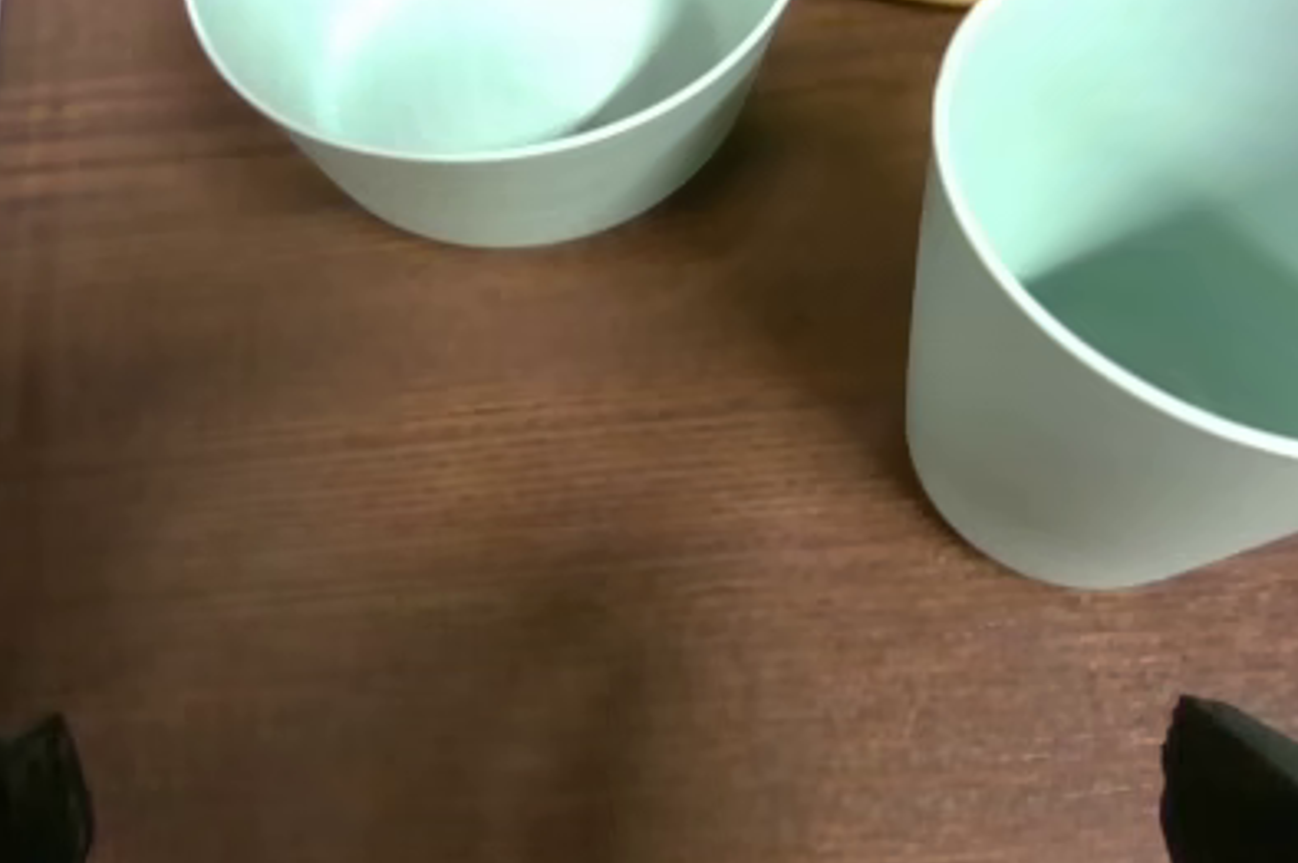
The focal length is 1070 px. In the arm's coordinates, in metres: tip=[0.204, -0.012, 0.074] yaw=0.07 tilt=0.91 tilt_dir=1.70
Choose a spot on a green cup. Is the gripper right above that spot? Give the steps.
Green cup: at (1289, 278)
Where the gripper would land: (637, 841)
Error right in the picture: about 0.105 m
Error up in the picture: about 0.078 m
Picture right, in the arm's axes = (cos(yaw), sin(yaw)) = (cos(0.07), sin(0.07)) = (0.998, 0.070)
Picture up, in the arm's axes = (-sin(yaw), cos(yaw)) = (-0.070, 0.998)
Move = error right * picture right + error up * picture up = 0.105 * (0.998, 0.070) + 0.078 * (-0.070, 0.998) = (0.099, 0.085) m
New position = tip + move = (0.204, -0.012) + (0.099, 0.085) = (0.303, 0.073) m
Length of the move = sqrt(0.099^2 + 0.085^2) = 0.130 m
Lined up (within 0.02 m)? 0.130 >= 0.02, so no
